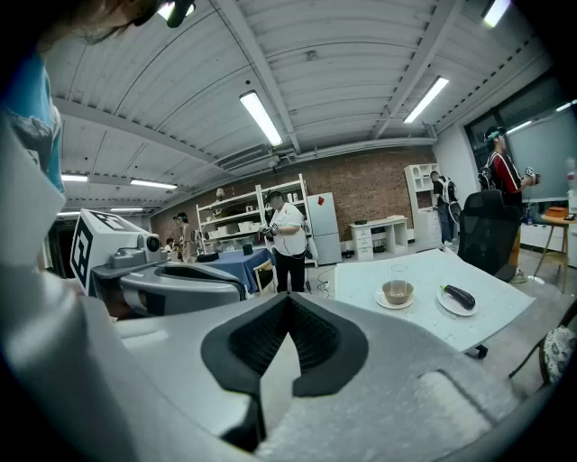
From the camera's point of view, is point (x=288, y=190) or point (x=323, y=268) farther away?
point (x=288, y=190)

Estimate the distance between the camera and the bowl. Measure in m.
0.37 m

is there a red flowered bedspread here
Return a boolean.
false

